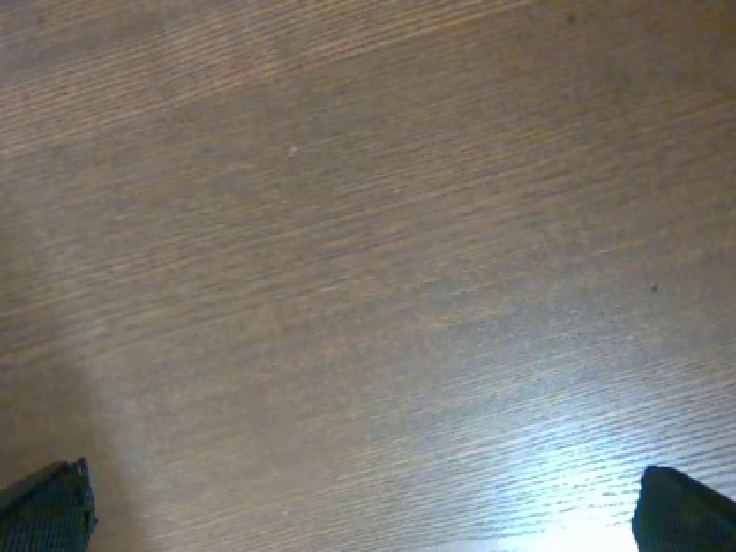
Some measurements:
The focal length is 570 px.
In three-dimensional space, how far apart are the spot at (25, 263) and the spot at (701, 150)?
approximately 340 millimeters
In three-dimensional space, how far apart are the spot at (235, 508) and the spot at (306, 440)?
approximately 53 millimeters
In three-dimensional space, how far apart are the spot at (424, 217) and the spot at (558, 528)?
approximately 176 millimeters
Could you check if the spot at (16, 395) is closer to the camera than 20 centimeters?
no
